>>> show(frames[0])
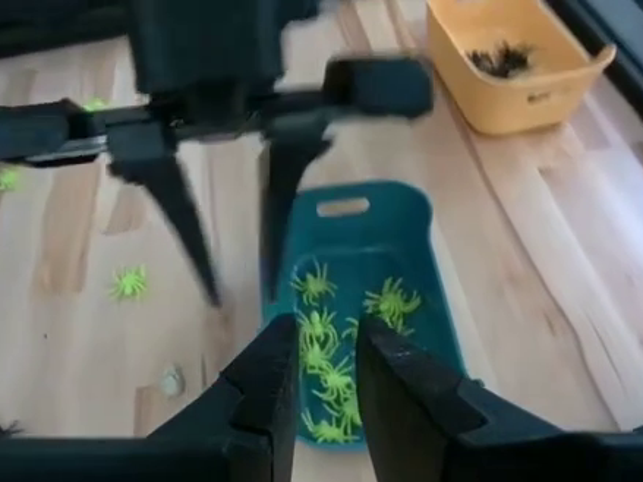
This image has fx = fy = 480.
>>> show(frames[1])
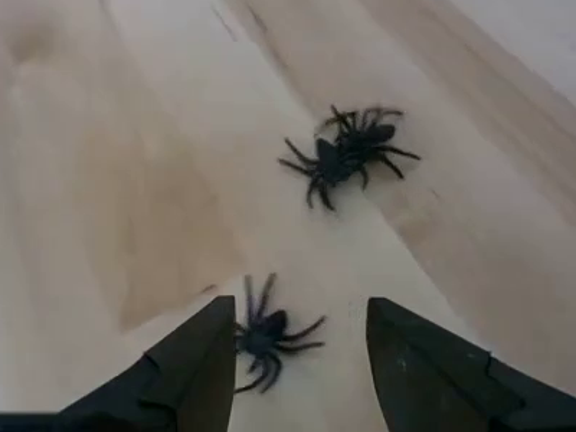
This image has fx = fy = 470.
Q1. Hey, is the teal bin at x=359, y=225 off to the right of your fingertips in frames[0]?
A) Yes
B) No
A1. A

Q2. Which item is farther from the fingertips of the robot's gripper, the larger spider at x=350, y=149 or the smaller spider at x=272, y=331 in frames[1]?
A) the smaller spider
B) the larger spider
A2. B

